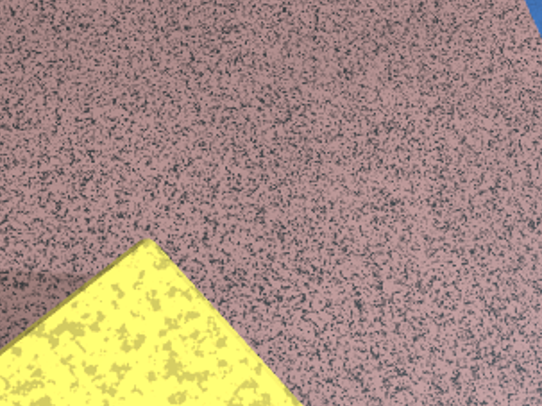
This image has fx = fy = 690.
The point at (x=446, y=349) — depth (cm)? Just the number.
24.7

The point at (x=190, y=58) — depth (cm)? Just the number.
27.9

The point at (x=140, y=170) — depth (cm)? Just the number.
25.6

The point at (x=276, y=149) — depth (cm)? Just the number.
26.9

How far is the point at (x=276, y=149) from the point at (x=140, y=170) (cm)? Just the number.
5.3

